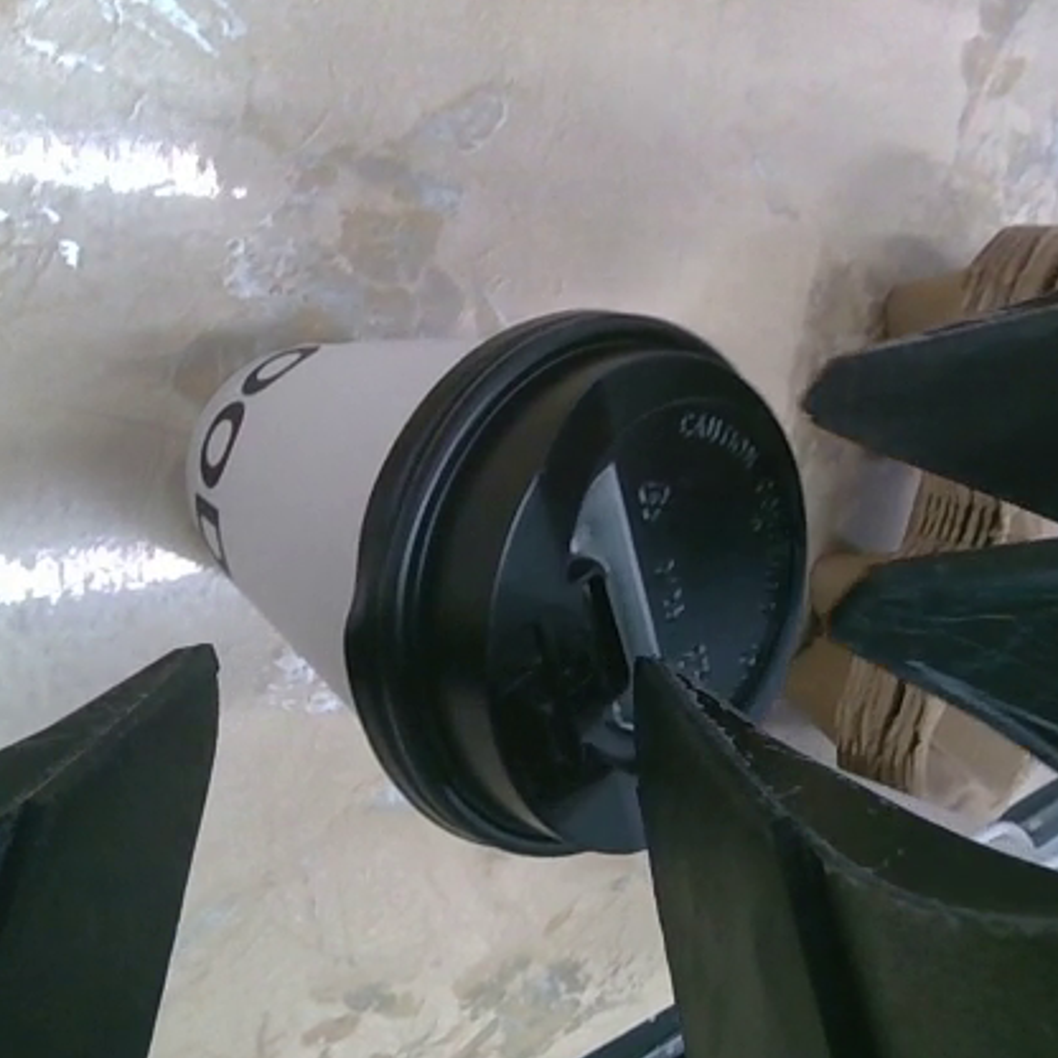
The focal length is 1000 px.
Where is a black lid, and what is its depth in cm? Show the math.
Pixel: (588, 507)
Edges: (537, 852), (620, 317)
Span in the image = sqrt((620 - 537)^2 + (852 - 317)^2) = 541 px
True span ≈ 8.1 cm
Distance = focal length * true span / span in the image = 1000 * 8.1 / 541 = 15.0 cm
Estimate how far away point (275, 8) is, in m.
0.222
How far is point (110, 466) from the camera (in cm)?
22.3
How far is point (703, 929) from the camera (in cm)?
10.5
